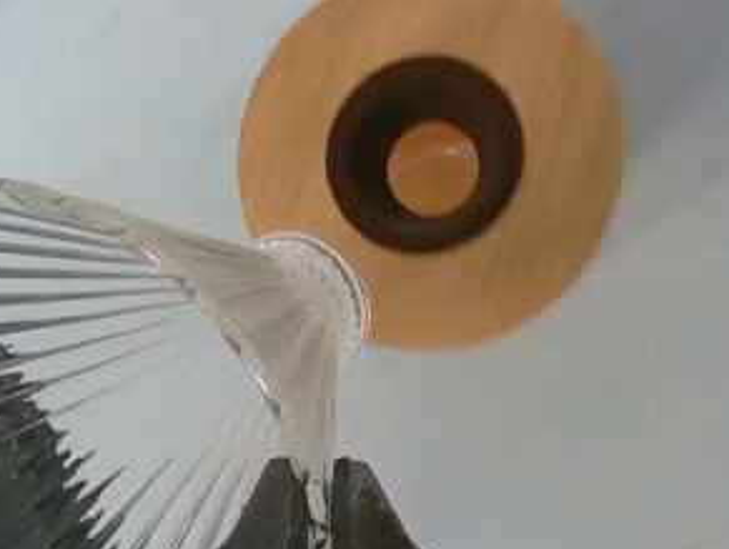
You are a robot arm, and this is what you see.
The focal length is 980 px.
I need to know which is nearer the camera, point (126, 439) or point (422, 507). point (126, 439)
If you measured from the camera, would point (334, 78) or point (687, 151) be closer? point (334, 78)
point (31, 394) or point (652, 379) nearer to camera point (31, 394)
What depth would a depth sensor at the camera report for point (11, 314)? (in metres) 0.171 metres
